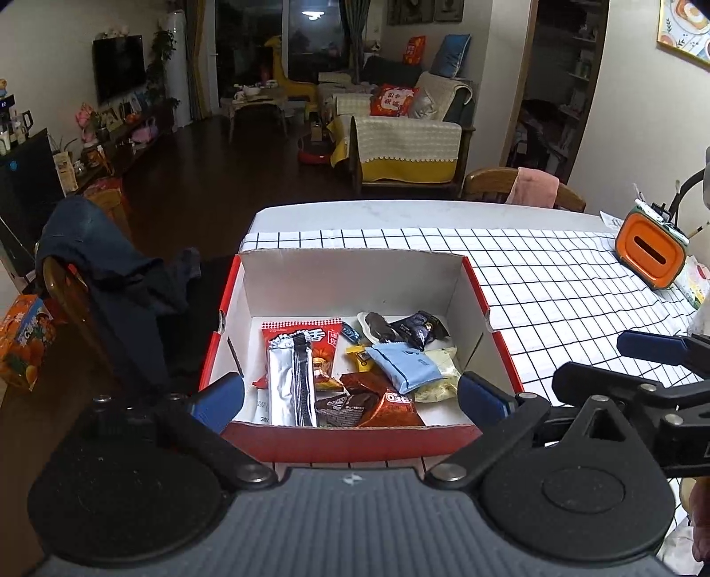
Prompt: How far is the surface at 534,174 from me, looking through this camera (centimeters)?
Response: 86.1cm

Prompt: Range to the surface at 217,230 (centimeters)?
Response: 186.3cm

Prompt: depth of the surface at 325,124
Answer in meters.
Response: 2.715m

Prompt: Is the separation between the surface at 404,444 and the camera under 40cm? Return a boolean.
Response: true

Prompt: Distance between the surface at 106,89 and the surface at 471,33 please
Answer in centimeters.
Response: 330.4cm

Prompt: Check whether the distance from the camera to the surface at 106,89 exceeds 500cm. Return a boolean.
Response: false

